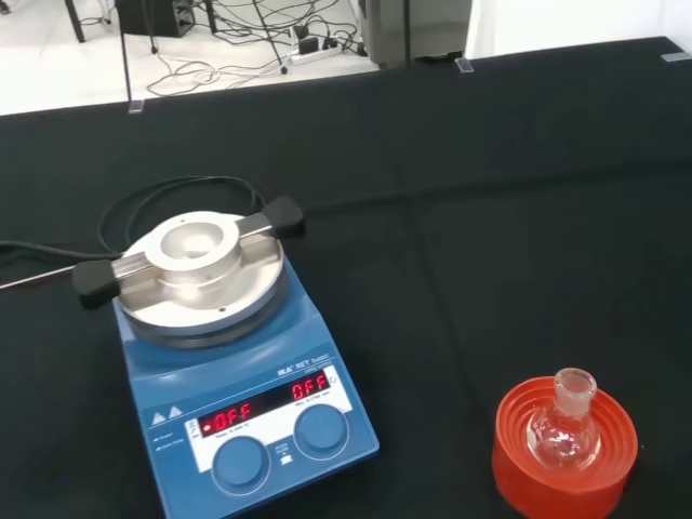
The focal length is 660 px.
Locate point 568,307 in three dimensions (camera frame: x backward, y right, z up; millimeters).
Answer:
(-619, 204, -44)

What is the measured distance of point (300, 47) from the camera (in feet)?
9.090

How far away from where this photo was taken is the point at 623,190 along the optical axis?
2.465ft

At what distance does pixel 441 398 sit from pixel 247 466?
6.80 inches

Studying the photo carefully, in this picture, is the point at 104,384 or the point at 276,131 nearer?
the point at 104,384

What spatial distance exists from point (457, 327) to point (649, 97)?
513mm

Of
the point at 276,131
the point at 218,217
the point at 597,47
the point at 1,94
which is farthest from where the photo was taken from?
the point at 1,94

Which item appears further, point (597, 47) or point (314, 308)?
point (597, 47)

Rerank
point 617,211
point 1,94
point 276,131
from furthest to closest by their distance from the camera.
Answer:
point 1,94 → point 276,131 → point 617,211

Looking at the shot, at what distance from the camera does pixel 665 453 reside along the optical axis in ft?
1.639

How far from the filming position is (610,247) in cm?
68.0

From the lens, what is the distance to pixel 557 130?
0.859 metres

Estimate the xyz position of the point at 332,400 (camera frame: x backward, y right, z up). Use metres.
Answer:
(-0.506, -0.013, -0.108)

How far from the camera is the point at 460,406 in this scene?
544 mm

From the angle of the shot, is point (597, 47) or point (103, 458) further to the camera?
point (597, 47)

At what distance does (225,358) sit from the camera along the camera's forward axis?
20.64 inches

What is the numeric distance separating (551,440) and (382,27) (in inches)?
81.22

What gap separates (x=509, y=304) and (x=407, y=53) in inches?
73.00

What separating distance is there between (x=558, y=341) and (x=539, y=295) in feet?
0.192

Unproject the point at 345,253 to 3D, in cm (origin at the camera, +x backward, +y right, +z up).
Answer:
(-69.9, -0.4, 0.7)

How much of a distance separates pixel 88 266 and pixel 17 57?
2.863 m

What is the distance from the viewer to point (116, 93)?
8.615 ft

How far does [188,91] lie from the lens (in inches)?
103.25
